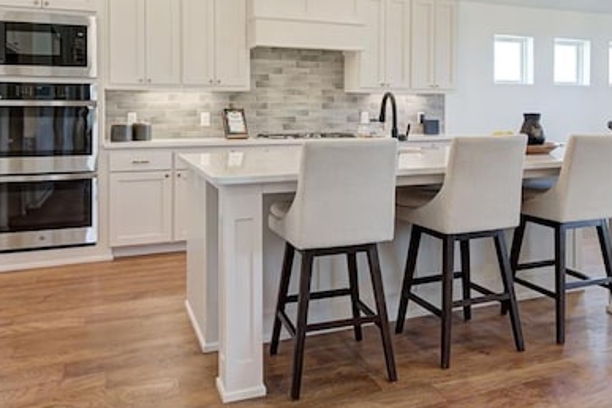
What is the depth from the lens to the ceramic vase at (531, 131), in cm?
343.6
